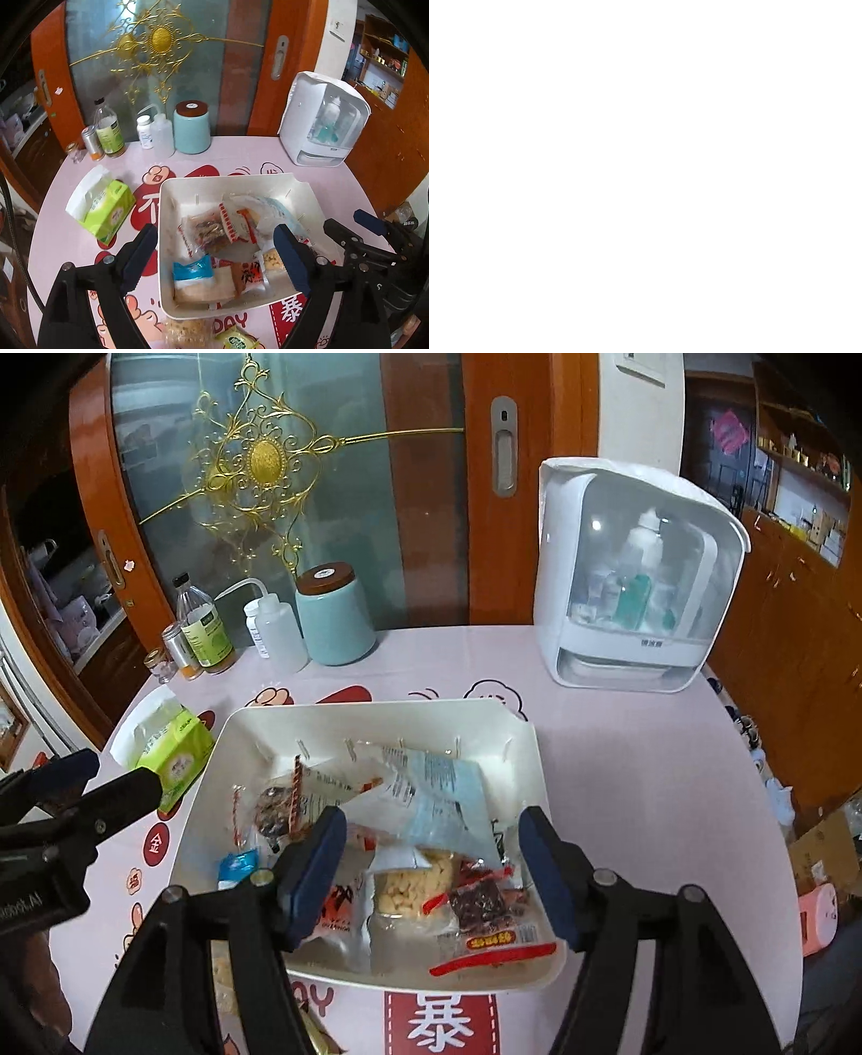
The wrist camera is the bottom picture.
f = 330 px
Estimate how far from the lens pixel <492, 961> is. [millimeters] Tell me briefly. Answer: It's 168 mm away.
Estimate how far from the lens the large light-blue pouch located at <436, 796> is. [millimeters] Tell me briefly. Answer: It's 253 mm away.
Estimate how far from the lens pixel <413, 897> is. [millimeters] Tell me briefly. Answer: It's 245 mm away.
